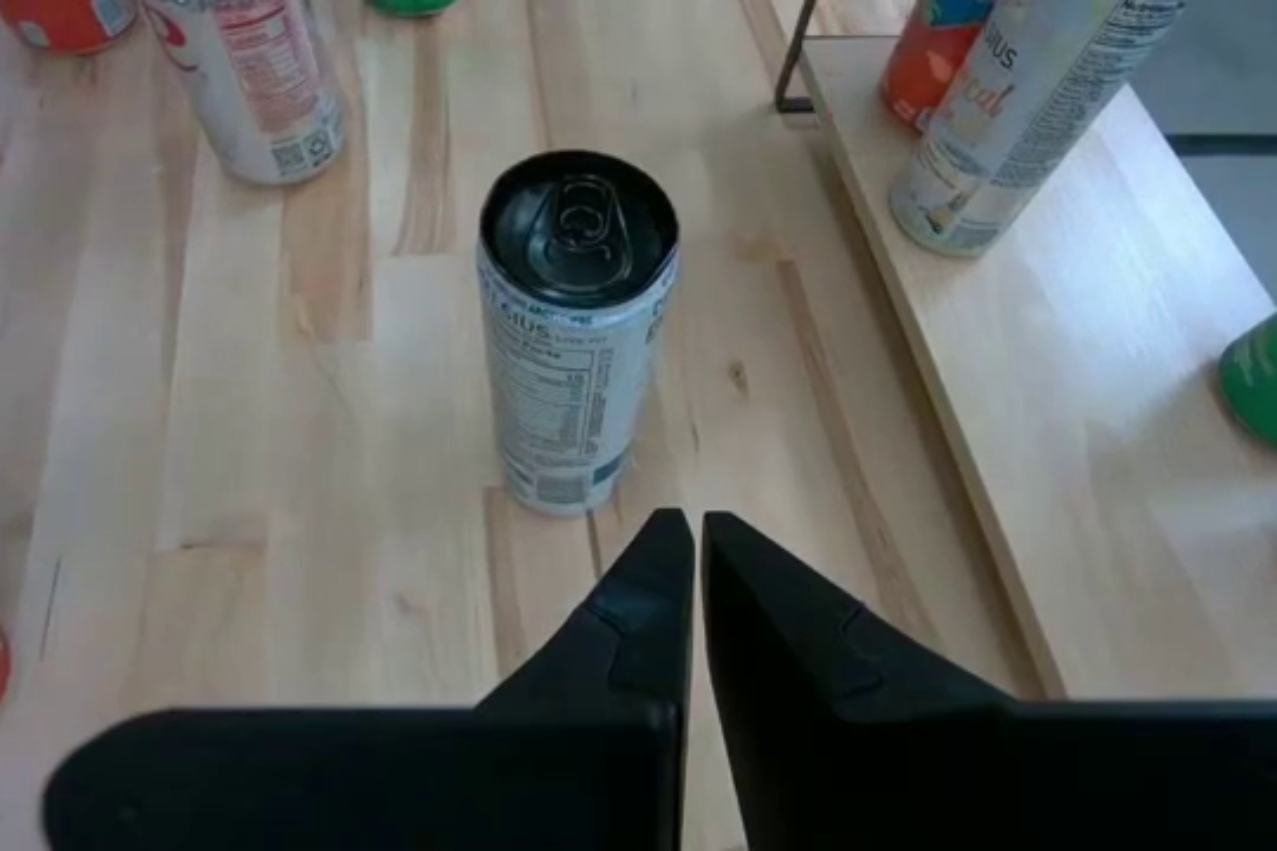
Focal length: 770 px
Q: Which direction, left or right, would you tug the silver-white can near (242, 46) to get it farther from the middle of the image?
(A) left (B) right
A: A
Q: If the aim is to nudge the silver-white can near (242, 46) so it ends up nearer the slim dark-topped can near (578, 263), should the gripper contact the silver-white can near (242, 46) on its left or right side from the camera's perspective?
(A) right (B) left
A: B
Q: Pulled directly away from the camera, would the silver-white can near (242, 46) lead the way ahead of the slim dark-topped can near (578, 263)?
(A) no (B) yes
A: B
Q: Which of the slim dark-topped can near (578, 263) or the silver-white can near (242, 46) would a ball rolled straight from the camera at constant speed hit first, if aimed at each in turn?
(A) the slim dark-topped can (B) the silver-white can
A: A
